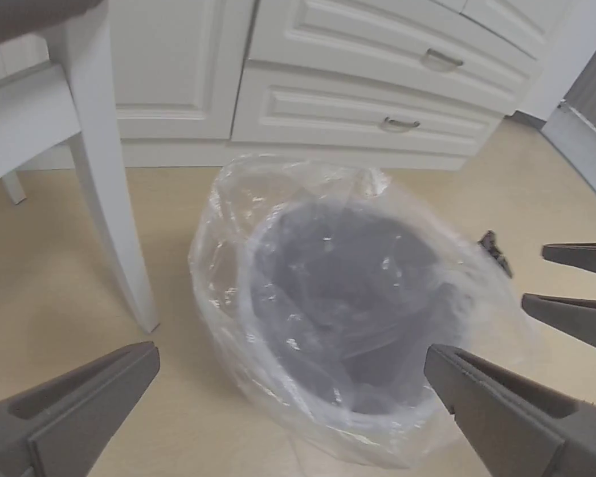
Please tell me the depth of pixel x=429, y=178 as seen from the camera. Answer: about 852 mm
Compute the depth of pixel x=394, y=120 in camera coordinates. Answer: about 638 mm
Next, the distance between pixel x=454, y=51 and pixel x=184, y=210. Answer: about 639 mm
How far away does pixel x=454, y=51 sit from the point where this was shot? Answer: about 494 mm
